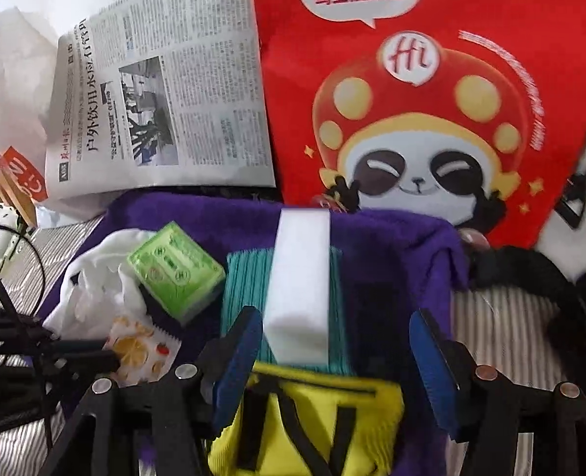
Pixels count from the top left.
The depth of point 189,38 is 19 cm.
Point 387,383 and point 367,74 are 19 cm apart.
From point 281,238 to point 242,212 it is 10 cm.
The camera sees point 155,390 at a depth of 7 cm.
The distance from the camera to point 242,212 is 26 cm.
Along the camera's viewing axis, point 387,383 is 15 cm out.
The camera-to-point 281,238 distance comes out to 17 cm.
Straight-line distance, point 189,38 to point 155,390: 23 cm.
